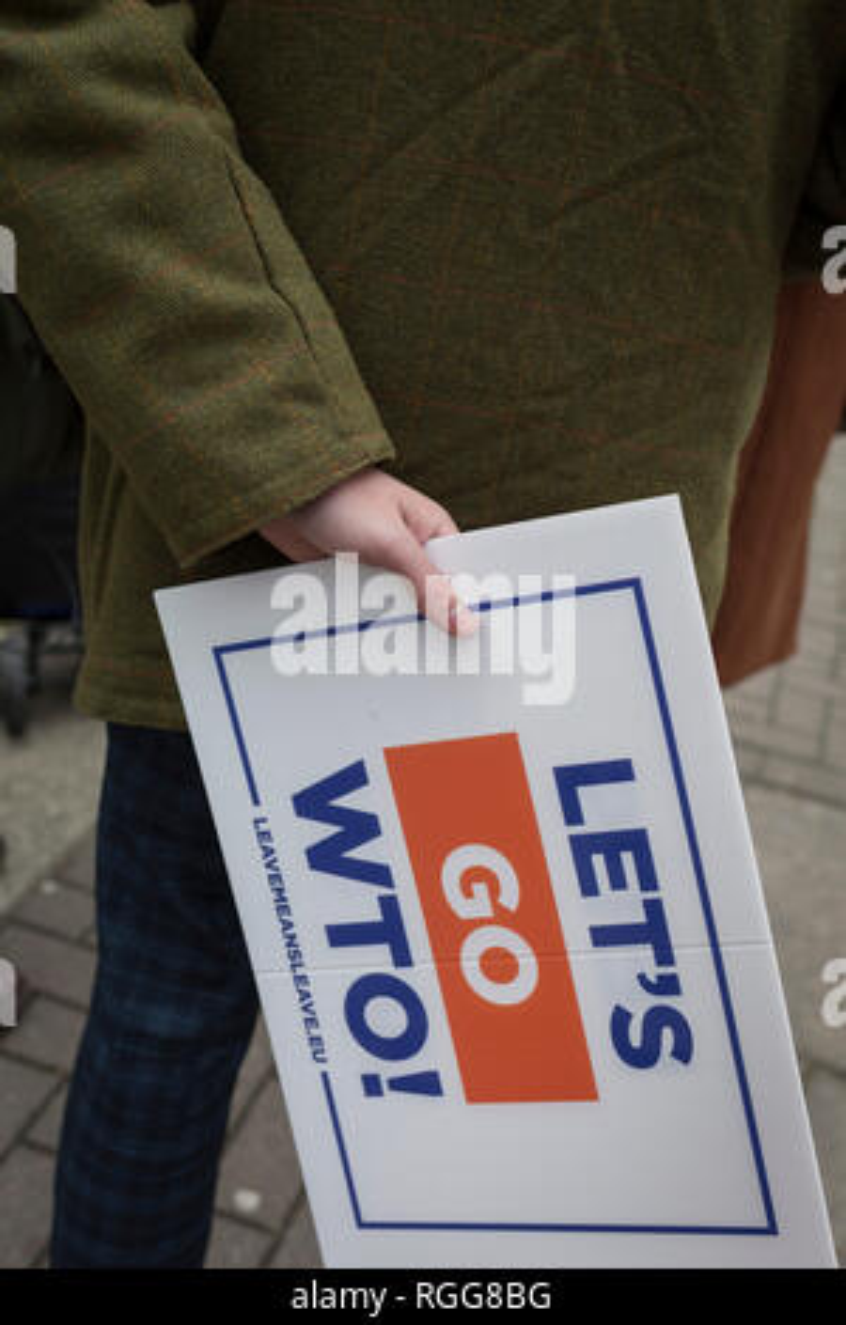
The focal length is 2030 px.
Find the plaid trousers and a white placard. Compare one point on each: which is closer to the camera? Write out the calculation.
Plaid trousers: pixel (153, 1024), depth ≈ 162.8 cm
White placard: pixel (506, 909), depth ≈ 143.6 cm
Compare the depths: 143.6 < 162.8
Answer: white placard
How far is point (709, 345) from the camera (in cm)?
142.2
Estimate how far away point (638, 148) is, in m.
1.359
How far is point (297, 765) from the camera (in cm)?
145.2
